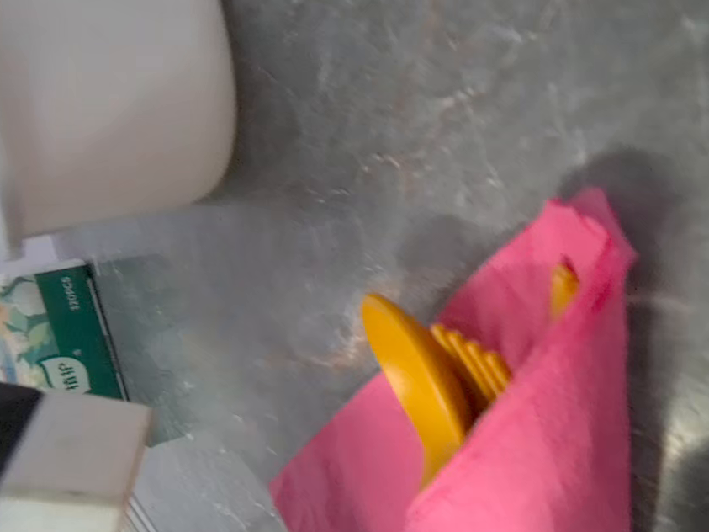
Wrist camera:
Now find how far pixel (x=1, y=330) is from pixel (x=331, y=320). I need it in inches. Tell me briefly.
Estimated: 14.3 inches.
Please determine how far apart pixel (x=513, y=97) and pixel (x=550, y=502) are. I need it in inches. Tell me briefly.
~2.7 inches
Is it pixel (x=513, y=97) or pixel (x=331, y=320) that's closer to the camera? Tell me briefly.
Pixel (x=513, y=97), I think.
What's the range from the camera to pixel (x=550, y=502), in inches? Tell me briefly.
About 3.7 inches from the camera.
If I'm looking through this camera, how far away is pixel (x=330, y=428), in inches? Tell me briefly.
Depth: 7.2 inches.
